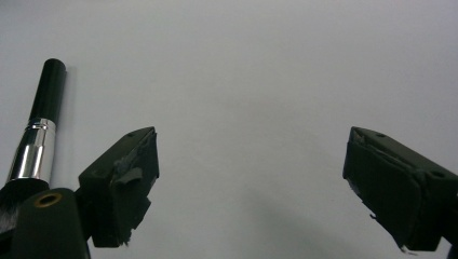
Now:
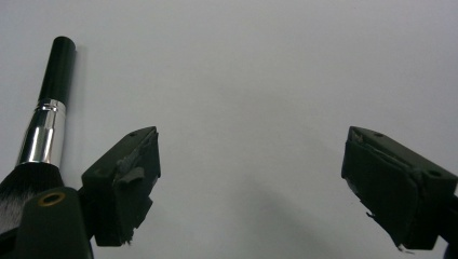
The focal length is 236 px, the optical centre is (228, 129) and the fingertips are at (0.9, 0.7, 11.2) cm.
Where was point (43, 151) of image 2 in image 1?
[33, 168]
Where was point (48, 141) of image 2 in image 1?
[37, 158]
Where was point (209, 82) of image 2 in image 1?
[199, 93]
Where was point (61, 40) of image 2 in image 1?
[51, 62]
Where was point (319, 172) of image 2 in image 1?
[315, 176]
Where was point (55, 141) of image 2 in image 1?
[44, 158]
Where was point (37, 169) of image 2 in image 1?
[26, 185]
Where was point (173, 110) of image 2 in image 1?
[164, 121]
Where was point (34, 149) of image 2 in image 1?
[23, 166]
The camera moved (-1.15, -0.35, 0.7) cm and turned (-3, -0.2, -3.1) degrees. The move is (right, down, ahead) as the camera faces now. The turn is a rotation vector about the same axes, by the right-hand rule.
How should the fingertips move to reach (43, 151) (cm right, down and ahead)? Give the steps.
In image 1: (33, 168)
Lens distortion: small
With the camera's turn undone = (33, 168) rotated by (3, 0.2, 3.1) degrees = (34, 145)
Disparity in x = 34 - 43 = -9 px, too small to triangulate
Depth ~ 14.1 cm
Right of the camera ~ -11.2 cm
Down from the camera ~ 1.4 cm
From the fingertips = (right, down, depth) - fingertips = (-11.2, 1.4, 14.1) - (0.9, 0.7, 11.2) = (-12.1, 0.7, 2.9) cm
Between the fingers? no
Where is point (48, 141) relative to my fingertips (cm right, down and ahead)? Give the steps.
In image 1: (37, 158)
Lens distortion: small
With the camera's turn undone = (37, 158) rotated by (3, 0.2, 3.1) degrees = (38, 135)
Disparity in x = 38 - 48 = -10 px
Pixels from centre = 38 - 228 = -190 px
Depth = (focal length * move right - pixels from centre * move ahead) / disparity = (236 * (-1.15) - (-190) * 0.7) / (-10) = (-271.4 - (-133)) / (-10) = -138.4 / (-10) = 13.8 cm
Right of the camera ~ -10.7 cm
Down from the camera ~ 0.8 cm
From the fingertips = (right, down, depth) - fingertips = (-10.7, 0.8, 13.8) - (0.9, 0.7, 11.2) = (-11.6, 0.1, 2.6) cm
Between the fingers? no
